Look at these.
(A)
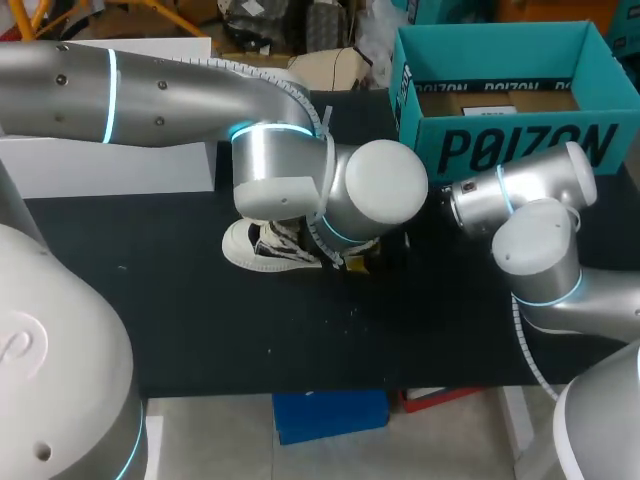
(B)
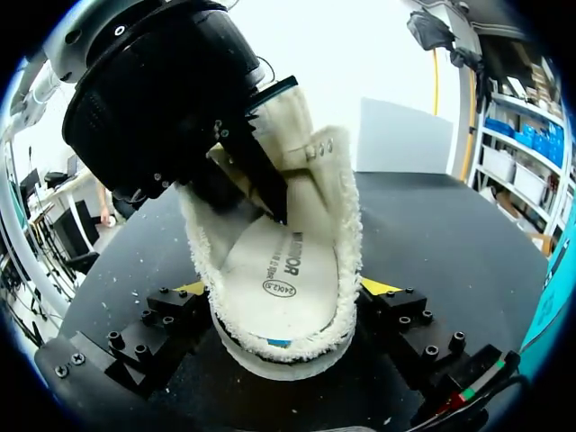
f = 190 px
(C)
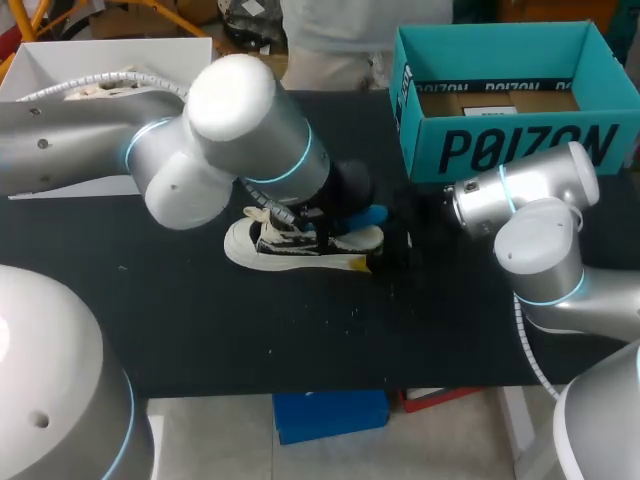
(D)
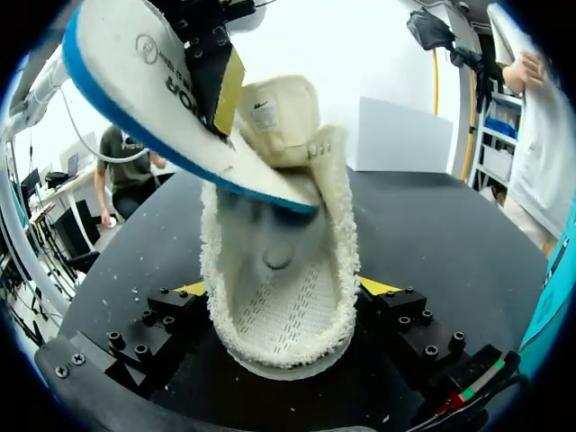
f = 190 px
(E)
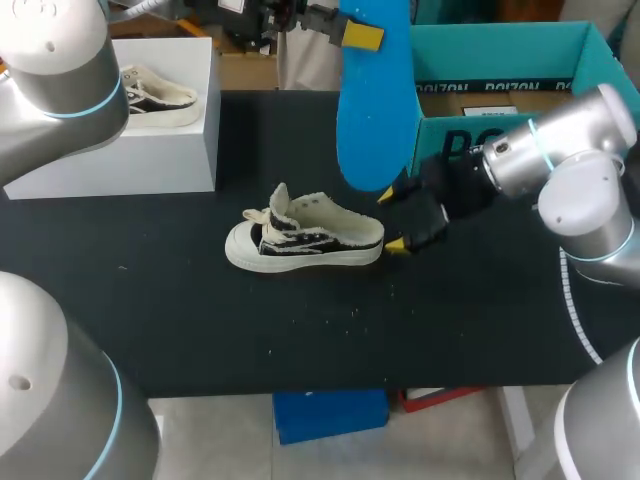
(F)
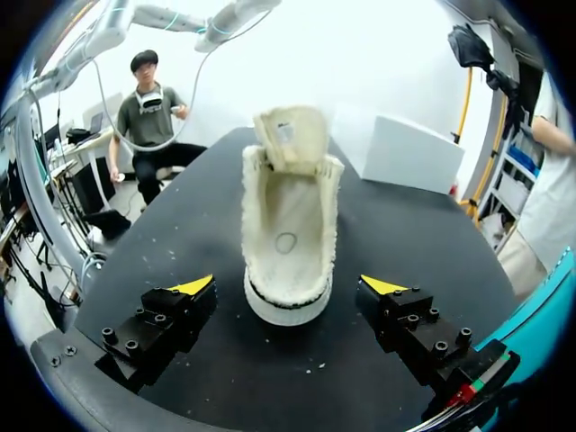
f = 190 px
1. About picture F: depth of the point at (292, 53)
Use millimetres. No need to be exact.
Roughly 1038 mm
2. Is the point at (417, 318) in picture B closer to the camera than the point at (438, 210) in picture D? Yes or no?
Yes
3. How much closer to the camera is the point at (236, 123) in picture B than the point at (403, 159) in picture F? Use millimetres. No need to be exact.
245 mm
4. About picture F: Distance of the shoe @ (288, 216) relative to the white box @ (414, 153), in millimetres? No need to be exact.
Roughly 315 mm
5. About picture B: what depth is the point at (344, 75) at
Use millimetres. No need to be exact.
Roughly 1127 mm
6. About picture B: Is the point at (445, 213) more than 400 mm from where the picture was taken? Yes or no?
No
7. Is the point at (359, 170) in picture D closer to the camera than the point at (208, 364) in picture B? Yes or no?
No
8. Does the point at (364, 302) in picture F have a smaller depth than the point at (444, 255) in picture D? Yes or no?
Yes
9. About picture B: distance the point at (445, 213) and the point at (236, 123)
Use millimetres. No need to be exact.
Roughly 276 mm
